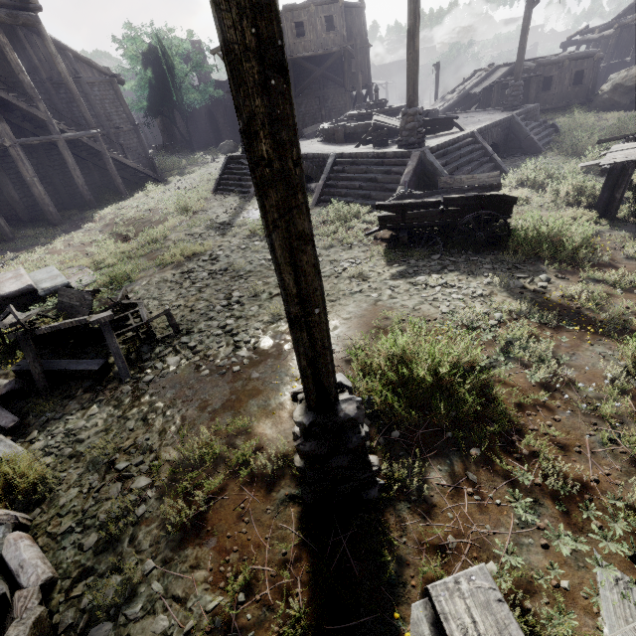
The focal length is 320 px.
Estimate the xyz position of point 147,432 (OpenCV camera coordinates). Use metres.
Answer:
(-2.37, 1.60, 4.43)

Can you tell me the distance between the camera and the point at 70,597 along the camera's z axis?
2918mm

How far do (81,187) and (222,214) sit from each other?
1096cm

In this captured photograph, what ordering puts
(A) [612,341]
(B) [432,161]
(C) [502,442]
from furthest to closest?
(B) [432,161], (A) [612,341], (C) [502,442]

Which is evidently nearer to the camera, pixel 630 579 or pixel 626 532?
pixel 630 579

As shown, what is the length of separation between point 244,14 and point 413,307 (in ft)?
16.9

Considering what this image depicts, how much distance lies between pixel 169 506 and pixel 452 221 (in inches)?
308

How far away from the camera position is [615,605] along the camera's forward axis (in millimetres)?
2383

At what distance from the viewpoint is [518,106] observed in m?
16.3

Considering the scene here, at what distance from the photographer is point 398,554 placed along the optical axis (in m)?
2.87

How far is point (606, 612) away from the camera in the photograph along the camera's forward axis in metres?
2.35

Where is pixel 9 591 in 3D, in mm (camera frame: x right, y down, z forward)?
(-2917, 2588, 3006)

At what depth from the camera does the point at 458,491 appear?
3232 millimetres

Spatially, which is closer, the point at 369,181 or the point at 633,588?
the point at 633,588

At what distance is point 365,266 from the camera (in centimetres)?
766

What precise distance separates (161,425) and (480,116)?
19955mm

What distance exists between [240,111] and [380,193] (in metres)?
10.4

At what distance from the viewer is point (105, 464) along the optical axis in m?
4.10

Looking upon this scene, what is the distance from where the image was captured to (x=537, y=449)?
3.40 meters

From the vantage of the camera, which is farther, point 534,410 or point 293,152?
point 534,410

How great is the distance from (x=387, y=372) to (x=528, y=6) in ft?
66.0

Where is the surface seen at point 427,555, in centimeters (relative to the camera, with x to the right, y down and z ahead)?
(98, 211, 284)

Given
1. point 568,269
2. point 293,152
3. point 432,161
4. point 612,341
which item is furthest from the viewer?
point 432,161
